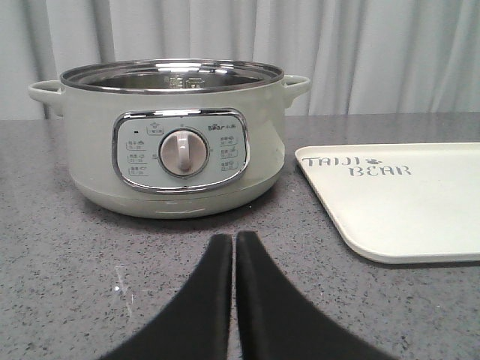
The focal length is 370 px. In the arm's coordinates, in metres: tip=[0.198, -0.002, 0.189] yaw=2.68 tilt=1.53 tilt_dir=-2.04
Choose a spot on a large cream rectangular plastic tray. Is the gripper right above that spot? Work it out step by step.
Large cream rectangular plastic tray: at (405, 203)
Going straight down, the gripper lands: below the picture
Offset right in the picture ≈ 0.191 m
Offset up in the picture ≈ 0.244 m
Picture right, in the arm's axes = (cos(yaw), sin(yaw)) = (cos(2.68), sin(2.68)) = (-0.895, 0.445)
Picture up, in the arm's axes = (-sin(yaw), cos(yaw)) = (-0.445, -0.895)
Move = offset right × picture right + offset up × picture up = 0.191 × (-0.895, 0.445) + 0.244 × (-0.445, -0.895) = (-0.280, -0.133) m
Goal = tip + move = (0.198, -0.002) + (-0.280, -0.133) = (-0.082, -0.135) m
Length of the move = √((-0.280)² + (-0.133)²) = 0.310 m
Lined up (within 0.02 m)? 0.310 ≥ 0.02, so no
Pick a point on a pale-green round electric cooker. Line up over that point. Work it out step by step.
Pale-green round electric cooker: at (91, 150)
Going straight down, the gripper lands: below the picture
Offset right in the picture ≈ -0.123 m
Offset up in the picture ≈ 0.219 m
Picture right, in the arm's axes = (cos(yaw), sin(yaw)) = (cos(2.68), sin(2.68)) = (-0.895, 0.445)
Picture up, in the arm's axes = (-sin(yaw), cos(yaw)) = (-0.445, -0.895)
Move = offset right × picture right + offset up × picture up = -0.123 × (-0.895, 0.445) + 0.219 × (-0.445, -0.895) = (0.013, -0.251) m
Goal = tip + move = (0.198, -0.002) + (0.013, -0.251) = (0.211, -0.253) m
Length of the move = √(0.013² + (-0.251)²) = 0.251 m
Lined up before moving (within 0.02 m)? 0.251 ≥ 0.02, so no
